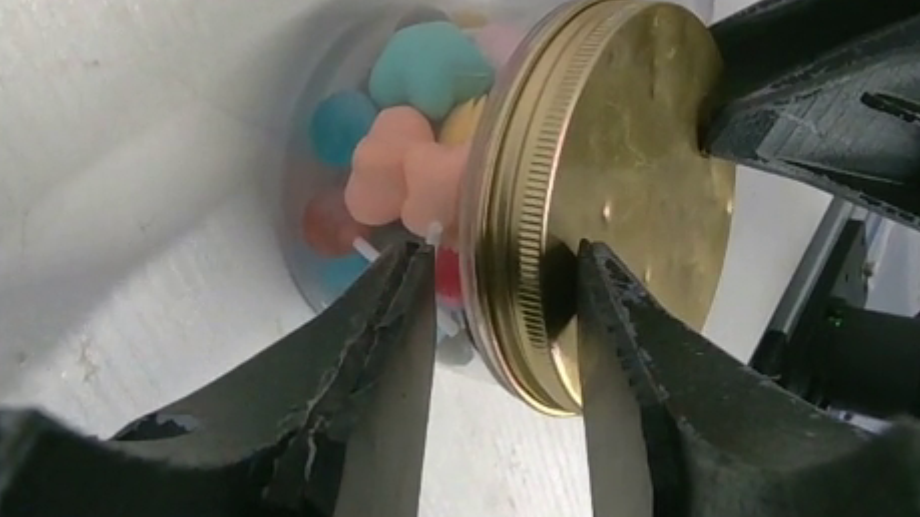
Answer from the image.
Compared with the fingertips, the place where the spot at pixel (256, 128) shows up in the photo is higher.
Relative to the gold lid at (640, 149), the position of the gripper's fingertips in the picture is lower.
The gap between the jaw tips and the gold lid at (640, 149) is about 3.2 centimetres.
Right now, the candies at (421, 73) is 4.6 centimetres from the gripper tips.
